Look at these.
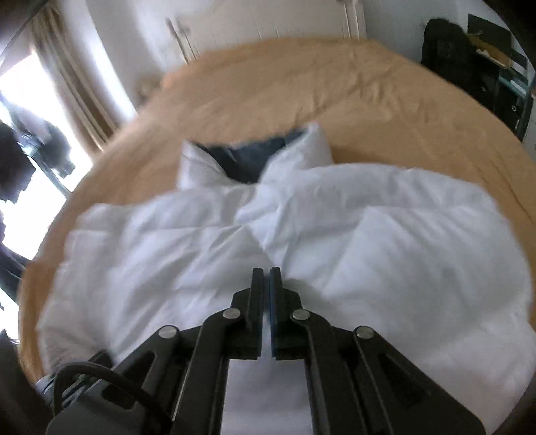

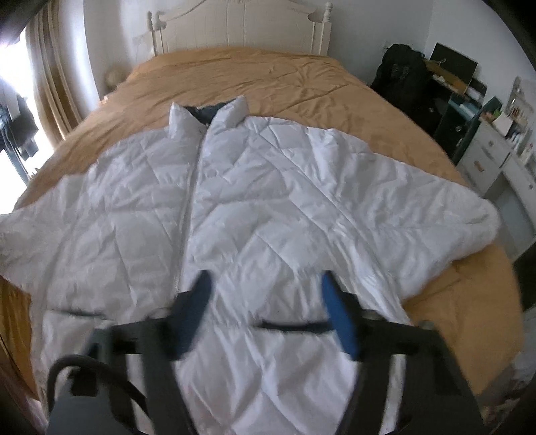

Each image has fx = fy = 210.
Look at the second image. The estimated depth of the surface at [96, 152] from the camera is 0.416m.
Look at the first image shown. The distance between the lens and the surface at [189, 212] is 0.171m.
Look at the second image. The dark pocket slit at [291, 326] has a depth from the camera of 0.191m.
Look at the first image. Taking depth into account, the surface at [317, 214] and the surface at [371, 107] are 0.316m apart.
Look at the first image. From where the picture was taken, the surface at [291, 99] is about 0.394m away.
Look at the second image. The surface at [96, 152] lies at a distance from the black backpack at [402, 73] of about 1.785m.
